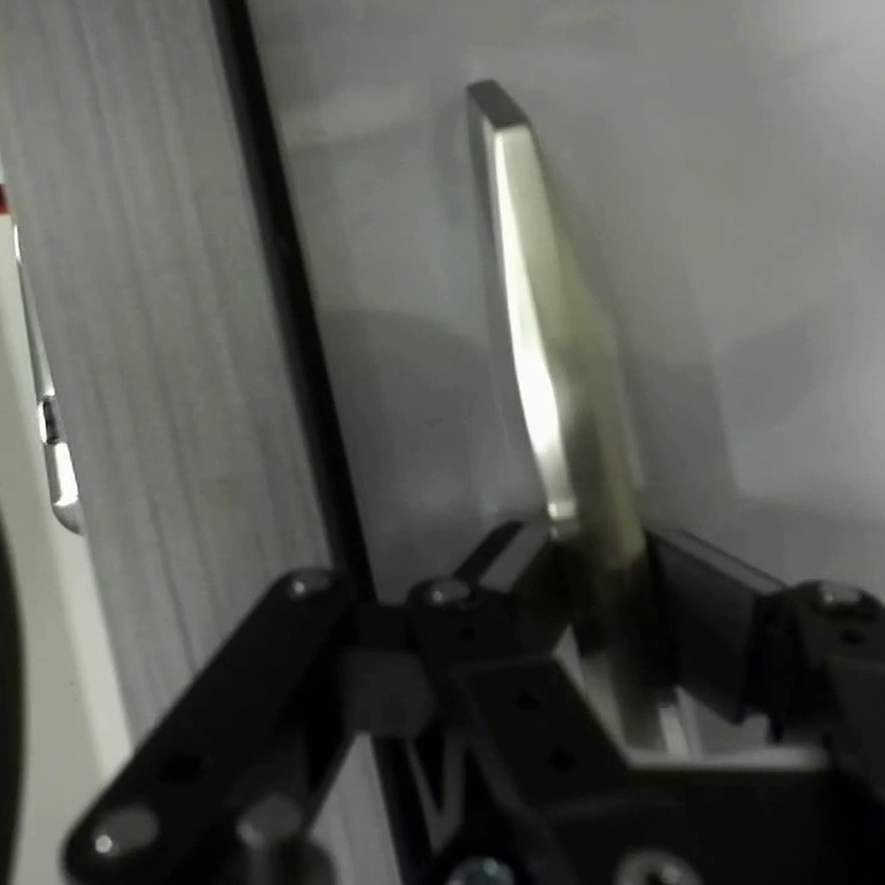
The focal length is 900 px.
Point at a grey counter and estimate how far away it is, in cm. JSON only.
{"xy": [138, 309], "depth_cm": 13.9}
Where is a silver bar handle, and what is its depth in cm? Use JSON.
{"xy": [543, 318], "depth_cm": 14.3}
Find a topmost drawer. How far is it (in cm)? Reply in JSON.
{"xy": [852, 283], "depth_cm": 15.8}
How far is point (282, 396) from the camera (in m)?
0.138
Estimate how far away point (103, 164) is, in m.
0.140
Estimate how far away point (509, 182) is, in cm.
14.1
